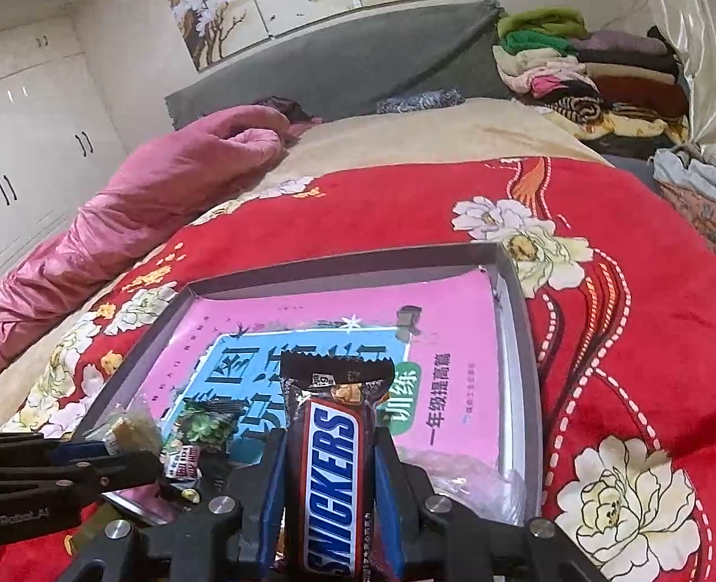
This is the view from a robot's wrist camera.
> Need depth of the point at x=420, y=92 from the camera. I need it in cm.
167.0 centimeters
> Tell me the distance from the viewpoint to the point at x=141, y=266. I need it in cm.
52.8 centimeters
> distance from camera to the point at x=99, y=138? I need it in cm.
208.2 centimeters
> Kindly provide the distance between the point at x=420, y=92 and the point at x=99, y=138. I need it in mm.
2446 millimeters
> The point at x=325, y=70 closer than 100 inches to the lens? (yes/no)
yes
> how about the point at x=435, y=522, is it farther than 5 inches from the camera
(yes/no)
no
